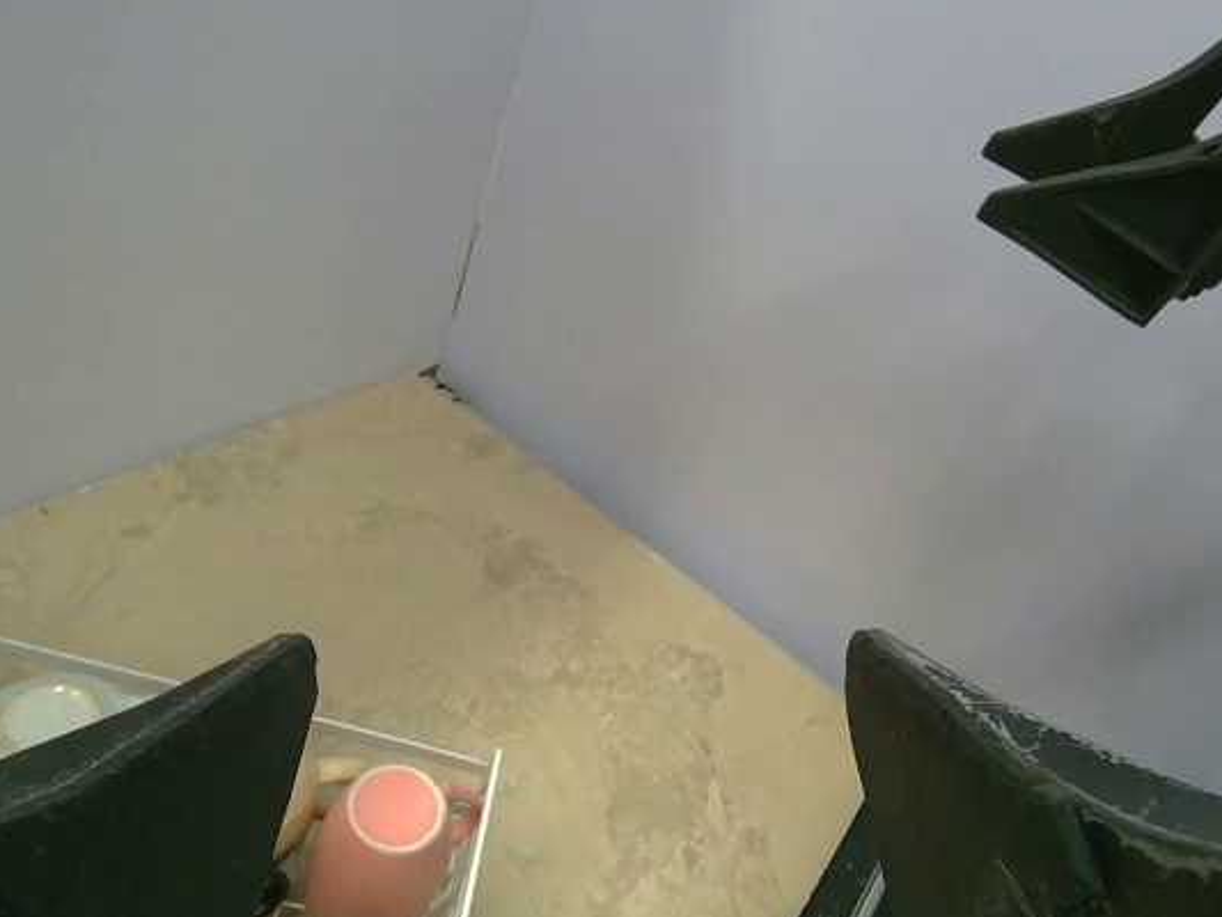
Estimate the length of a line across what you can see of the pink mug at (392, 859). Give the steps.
Actual size: about 7.8 cm
Edge pixels: (326, 820), (439, 886)
Apparent size = sqrt((439 - 326)^2 + (886 - 820)^2) = 131 px
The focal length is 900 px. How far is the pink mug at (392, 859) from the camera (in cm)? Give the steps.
Depth = focal length * actual size / apparent size = 900 * 7.8 / 131 = 53.6 cm
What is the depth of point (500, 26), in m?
0.89
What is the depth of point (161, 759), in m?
0.10
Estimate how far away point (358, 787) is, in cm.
51.3
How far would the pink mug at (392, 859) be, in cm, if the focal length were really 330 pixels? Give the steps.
Depth = focal length * actual size / apparent size = 330 * 7.8 / 131 = 19.6 cm
